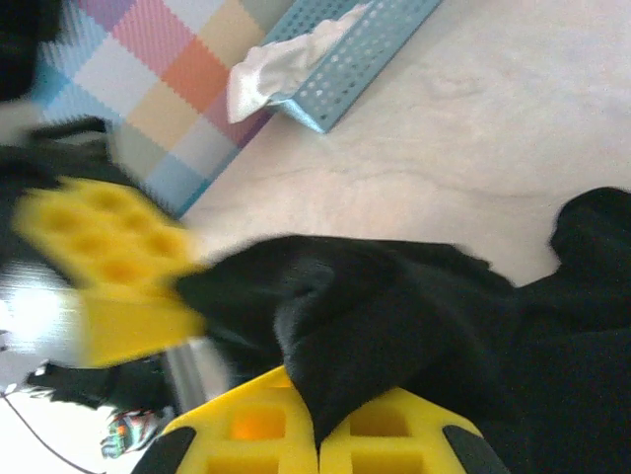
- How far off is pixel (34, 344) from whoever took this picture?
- 0.129 meters
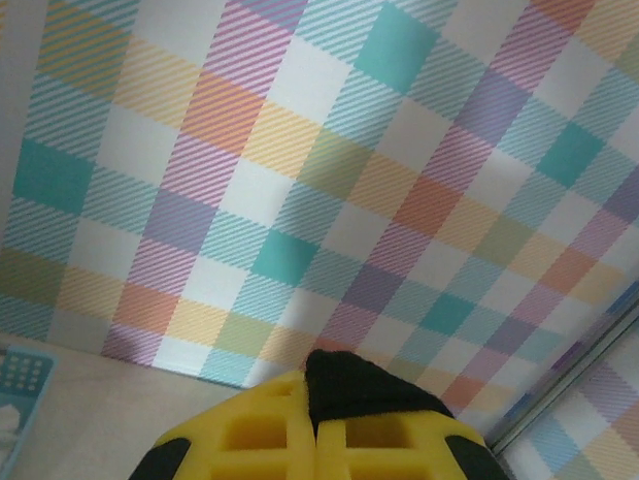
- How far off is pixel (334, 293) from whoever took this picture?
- 0.716 meters
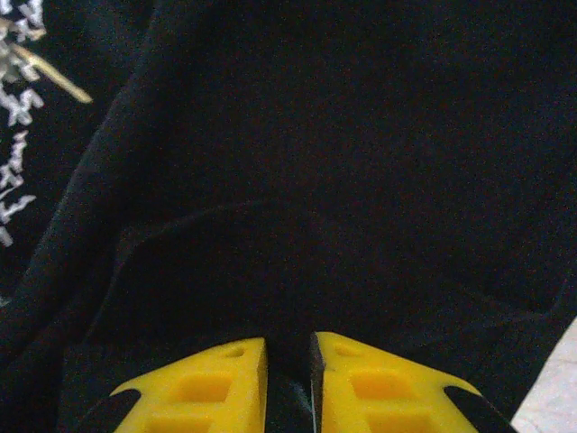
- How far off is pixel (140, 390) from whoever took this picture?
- 0.064 meters
